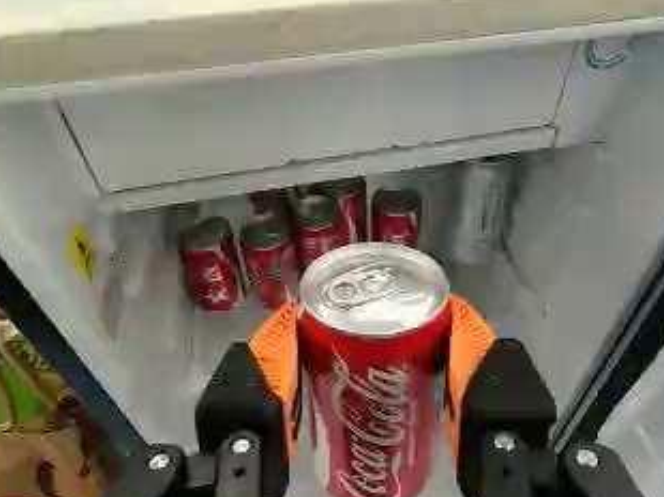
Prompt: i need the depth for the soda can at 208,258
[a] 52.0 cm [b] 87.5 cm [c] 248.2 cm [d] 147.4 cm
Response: a

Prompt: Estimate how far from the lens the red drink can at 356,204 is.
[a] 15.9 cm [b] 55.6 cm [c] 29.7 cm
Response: b

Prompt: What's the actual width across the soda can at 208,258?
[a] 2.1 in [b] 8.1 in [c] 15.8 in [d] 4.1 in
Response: a

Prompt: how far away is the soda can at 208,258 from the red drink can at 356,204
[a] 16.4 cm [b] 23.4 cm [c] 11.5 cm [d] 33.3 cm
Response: a

